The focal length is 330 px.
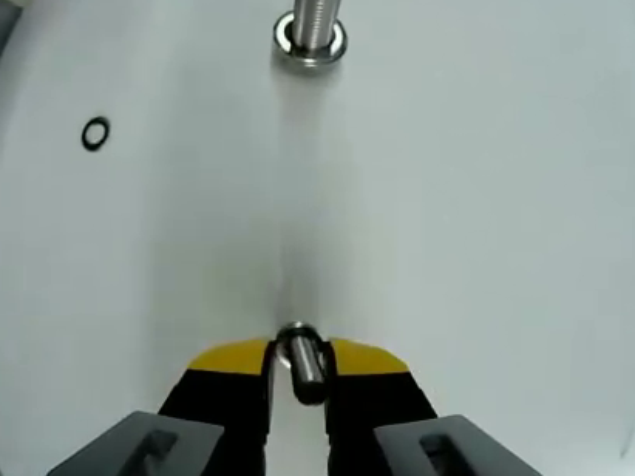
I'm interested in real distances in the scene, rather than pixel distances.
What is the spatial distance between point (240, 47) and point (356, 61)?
2.46 inches

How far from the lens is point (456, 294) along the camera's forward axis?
0.502ft

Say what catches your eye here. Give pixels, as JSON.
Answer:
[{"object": "small bolt", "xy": [306, 370]}]

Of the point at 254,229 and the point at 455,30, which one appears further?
the point at 455,30

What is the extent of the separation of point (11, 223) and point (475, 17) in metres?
0.324

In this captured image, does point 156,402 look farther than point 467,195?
No

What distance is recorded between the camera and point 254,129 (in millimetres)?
146

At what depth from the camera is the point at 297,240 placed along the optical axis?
14.5 cm

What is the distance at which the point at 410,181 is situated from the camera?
154mm

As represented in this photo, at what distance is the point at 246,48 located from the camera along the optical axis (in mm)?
148

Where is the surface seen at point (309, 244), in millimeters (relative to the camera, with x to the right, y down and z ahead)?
(-3, 3, 145)

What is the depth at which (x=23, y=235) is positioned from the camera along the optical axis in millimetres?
125

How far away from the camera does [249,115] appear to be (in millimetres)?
146

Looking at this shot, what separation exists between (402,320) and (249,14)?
181 mm

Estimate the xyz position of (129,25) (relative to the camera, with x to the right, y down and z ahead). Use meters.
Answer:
(-0.111, -0.124, 0.140)

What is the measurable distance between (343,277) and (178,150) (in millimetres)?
96

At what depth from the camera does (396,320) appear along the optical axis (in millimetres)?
148
